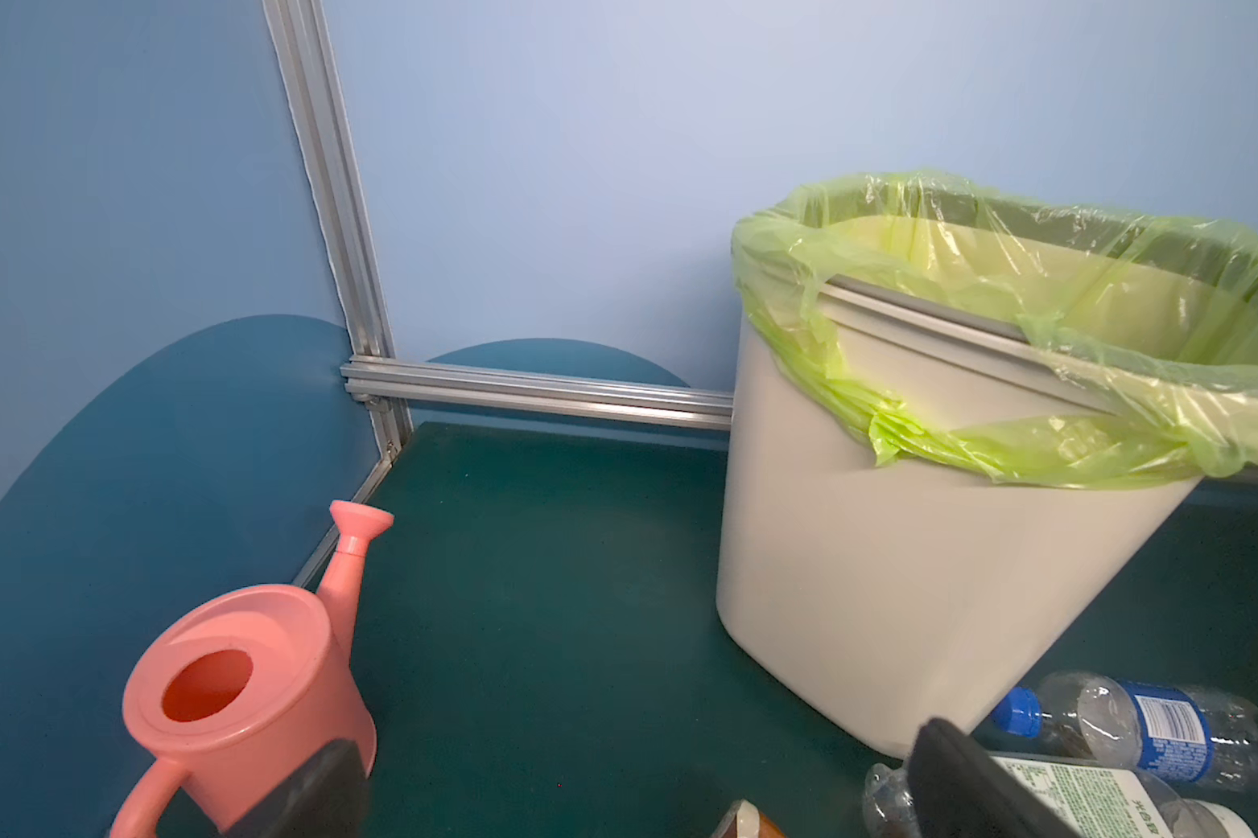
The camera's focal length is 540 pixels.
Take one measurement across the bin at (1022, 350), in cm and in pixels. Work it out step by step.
Physical span ~ 26.0 cm
Edge pixels: (825, 185), (1118, 569)
Span in the image = sqrt((1118 - 825)**2 + (569 - 185)**2) = 483 px
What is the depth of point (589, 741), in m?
0.38
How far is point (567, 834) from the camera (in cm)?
33.4
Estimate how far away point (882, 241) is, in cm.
39.8
